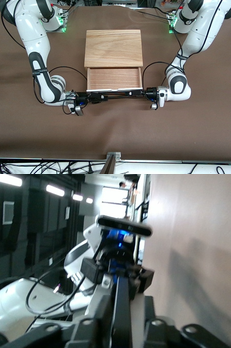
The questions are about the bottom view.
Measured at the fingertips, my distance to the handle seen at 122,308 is 0.02 m.
